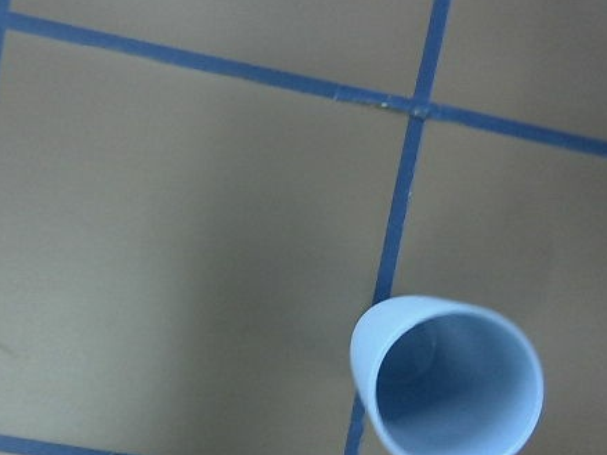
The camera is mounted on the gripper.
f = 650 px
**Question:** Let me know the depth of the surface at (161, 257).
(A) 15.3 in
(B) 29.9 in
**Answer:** (A)

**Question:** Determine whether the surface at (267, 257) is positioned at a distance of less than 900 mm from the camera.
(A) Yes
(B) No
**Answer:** (A)

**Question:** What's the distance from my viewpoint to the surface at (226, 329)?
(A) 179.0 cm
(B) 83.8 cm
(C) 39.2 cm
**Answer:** (C)

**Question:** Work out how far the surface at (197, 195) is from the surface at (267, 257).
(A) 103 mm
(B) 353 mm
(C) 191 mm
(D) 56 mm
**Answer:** (D)

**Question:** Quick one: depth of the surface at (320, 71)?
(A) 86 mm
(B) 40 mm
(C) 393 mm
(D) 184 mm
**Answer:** (C)

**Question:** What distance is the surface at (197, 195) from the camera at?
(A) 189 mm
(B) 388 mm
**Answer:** (B)

